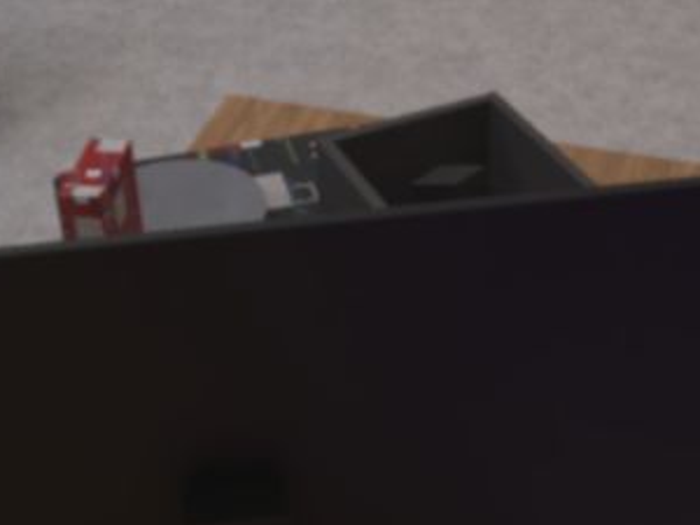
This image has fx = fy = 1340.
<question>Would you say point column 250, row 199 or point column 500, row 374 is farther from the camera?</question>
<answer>point column 250, row 199</answer>
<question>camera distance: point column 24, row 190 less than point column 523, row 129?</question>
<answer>No</answer>
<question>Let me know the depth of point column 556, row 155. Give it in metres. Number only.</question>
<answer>1.26</answer>
